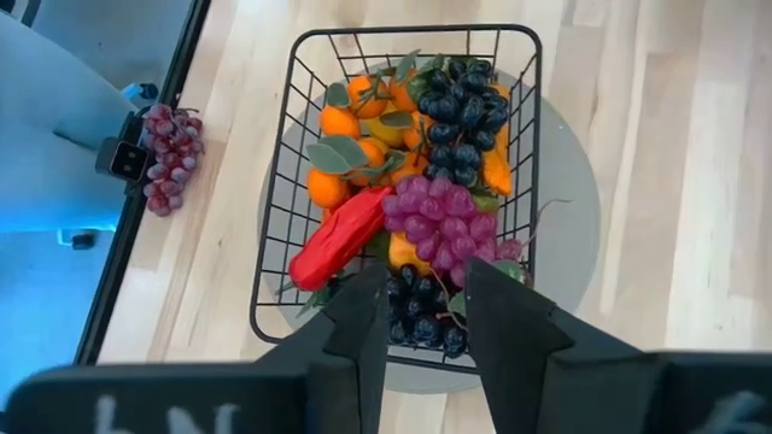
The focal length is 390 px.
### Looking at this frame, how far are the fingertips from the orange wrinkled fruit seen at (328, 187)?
The gap is 258 mm.

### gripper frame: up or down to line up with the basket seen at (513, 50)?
For pointing at the basket seen at (513, 50), the required vertical shift in the tool frame is up.

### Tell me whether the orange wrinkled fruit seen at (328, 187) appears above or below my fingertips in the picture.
The orange wrinkled fruit seen at (328, 187) appears above the fingertips in the picture.

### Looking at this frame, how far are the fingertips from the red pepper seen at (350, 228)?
The gap is 249 mm.

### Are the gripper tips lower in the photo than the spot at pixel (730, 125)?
Yes.

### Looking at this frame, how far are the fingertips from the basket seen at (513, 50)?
The gap is 427 mm.

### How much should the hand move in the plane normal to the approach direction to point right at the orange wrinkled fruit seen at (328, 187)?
The gripper should go 63 mm to the left and 45 mm down.

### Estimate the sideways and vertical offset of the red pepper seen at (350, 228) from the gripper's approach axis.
Aligning the claw with the red pepper seen at (350, 228) in the gripper's own frame takes 43 mm to the left and 79 mm down.

